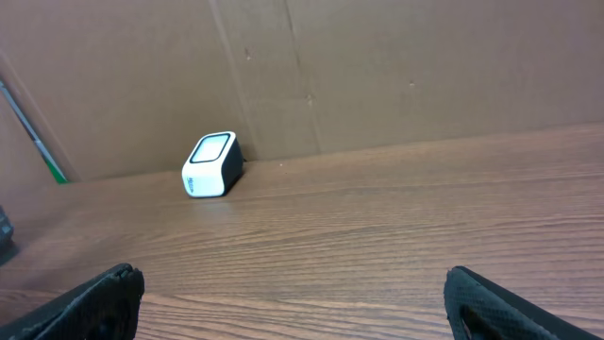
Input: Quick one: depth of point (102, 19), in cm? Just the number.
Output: 65.1
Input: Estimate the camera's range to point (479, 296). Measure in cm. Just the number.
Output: 7.7
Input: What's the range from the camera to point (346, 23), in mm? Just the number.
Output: 529
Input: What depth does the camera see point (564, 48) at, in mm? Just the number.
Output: 471
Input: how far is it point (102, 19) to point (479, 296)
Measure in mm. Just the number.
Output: 821
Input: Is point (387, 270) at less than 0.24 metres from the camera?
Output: No.
